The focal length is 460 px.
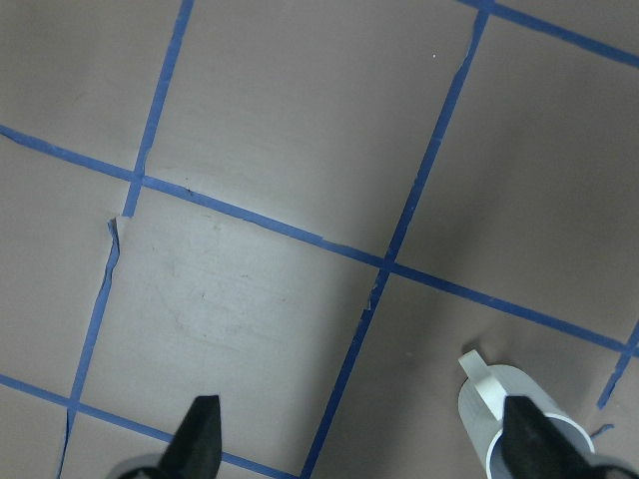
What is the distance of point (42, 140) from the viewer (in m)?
0.413

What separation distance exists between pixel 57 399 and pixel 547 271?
19.17 inches

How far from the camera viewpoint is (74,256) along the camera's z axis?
0.431 metres

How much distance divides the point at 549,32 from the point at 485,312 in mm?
249

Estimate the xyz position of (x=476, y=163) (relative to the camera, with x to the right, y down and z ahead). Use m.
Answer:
(0.134, -0.066, 0.406)

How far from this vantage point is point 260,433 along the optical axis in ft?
1.496

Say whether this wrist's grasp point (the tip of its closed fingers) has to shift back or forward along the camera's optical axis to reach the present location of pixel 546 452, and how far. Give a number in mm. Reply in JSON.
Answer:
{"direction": "back", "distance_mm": 44}

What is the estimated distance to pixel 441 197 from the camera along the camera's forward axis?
1.351 ft

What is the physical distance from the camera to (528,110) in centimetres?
39.7

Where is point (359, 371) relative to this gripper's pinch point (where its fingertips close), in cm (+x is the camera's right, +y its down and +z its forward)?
(2.3, 6.9, 28.1)

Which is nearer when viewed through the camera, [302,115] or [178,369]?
[302,115]

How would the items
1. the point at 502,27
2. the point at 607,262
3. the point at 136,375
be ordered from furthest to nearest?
the point at 136,375, the point at 607,262, the point at 502,27

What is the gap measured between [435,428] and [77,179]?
41.1 cm

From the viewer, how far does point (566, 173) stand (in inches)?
15.95

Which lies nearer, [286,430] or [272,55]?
[272,55]

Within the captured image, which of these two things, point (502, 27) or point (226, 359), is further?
point (226, 359)

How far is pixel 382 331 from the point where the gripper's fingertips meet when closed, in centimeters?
27.9

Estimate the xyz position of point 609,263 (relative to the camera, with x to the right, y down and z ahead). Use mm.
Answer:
(259, 23, 418)

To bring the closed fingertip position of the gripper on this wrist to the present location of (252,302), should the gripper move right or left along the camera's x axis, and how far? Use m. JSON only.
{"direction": "left", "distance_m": 0.079}

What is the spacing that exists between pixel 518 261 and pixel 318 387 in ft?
0.727

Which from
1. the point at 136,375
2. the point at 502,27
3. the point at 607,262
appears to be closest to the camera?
the point at 502,27

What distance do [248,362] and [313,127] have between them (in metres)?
0.229

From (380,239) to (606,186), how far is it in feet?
0.666

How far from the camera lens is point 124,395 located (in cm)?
45.3

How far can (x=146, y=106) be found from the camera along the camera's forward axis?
0.406 m

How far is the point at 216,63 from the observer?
1.306 ft

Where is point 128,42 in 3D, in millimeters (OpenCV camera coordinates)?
(-168, -169, 397)
